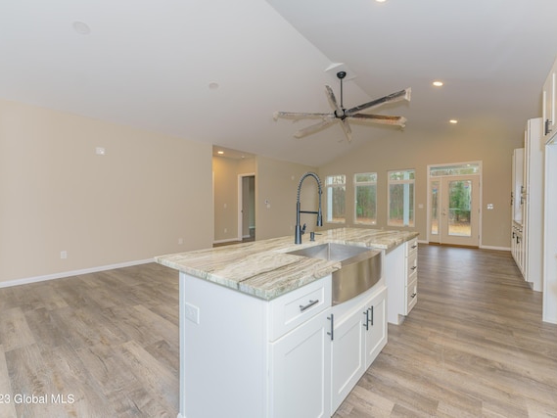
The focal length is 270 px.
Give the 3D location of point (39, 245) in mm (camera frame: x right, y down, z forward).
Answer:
(-3574, 545, 4218)

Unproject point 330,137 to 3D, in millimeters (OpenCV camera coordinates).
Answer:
(1464, -1995, 7562)

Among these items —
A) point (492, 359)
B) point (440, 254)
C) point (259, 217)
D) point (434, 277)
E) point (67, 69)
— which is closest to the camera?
point (492, 359)

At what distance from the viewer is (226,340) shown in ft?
4.01

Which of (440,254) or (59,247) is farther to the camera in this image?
(440,254)

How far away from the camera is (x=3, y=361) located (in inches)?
83.2

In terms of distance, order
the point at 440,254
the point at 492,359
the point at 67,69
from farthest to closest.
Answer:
the point at 440,254, the point at 67,69, the point at 492,359

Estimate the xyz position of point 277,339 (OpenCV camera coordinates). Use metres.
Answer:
(0.00, 0.52, 1.10)

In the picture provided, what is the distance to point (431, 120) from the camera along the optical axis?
6.22 metres

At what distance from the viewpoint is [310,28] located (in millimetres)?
3295

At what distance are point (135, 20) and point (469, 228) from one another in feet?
26.4

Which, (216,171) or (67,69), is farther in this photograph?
(216,171)

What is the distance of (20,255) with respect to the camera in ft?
13.3

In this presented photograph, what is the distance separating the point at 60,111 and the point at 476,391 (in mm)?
5972

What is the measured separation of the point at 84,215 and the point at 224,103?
3004mm

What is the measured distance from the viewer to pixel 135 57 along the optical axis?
3535 mm

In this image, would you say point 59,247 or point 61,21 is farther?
point 59,247

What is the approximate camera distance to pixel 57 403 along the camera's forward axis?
1.68 metres

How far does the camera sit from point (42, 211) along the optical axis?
167 inches

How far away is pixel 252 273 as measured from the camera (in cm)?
124

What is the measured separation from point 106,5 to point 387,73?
3.62 m

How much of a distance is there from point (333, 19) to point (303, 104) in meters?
2.61

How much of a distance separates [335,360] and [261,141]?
5.82 meters
